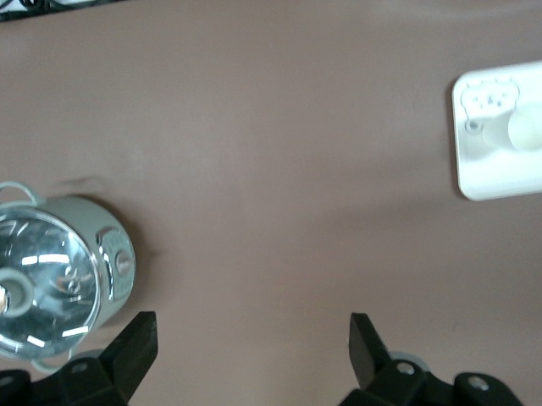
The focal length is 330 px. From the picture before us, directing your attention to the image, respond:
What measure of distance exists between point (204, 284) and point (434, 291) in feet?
1.444

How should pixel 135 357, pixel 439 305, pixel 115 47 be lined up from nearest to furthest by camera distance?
pixel 135 357 → pixel 115 47 → pixel 439 305

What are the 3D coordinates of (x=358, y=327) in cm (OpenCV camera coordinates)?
(3.5, 5.0, 13.5)

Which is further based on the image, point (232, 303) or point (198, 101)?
point (232, 303)

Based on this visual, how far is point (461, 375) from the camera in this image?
0.101m

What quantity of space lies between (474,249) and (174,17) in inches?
27.10

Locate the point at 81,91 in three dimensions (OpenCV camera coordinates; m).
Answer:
(-0.346, -0.207, 0.586)

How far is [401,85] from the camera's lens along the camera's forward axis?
57.6 centimetres

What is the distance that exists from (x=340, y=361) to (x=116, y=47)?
718 millimetres

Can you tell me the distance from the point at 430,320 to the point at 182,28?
70.8cm

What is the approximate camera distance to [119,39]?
574mm

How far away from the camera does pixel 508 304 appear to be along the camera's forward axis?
0.623m

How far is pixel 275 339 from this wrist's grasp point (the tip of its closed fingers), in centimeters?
51.5

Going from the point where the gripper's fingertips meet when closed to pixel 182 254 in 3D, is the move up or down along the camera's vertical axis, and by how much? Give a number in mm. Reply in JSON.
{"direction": "down", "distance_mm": 28}

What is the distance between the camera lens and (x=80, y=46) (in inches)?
22.69

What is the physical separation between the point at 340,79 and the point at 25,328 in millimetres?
675

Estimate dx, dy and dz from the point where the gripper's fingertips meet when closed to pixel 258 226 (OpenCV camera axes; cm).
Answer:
(-1.8, -2.6, 44.8)

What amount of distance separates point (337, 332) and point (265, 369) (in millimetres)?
160

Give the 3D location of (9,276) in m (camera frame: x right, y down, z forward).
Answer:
(-0.364, 0.096, 0.448)

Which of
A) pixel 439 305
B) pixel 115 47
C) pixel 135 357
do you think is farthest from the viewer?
pixel 439 305

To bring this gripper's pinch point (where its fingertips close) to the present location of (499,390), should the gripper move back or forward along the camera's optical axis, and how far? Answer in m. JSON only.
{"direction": "back", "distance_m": 0.070}

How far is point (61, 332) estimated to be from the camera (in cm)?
54.3

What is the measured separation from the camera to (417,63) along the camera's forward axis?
1.874 feet

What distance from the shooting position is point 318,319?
24.90 inches

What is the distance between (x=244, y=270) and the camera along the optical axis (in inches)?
24.53

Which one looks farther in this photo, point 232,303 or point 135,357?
point 232,303
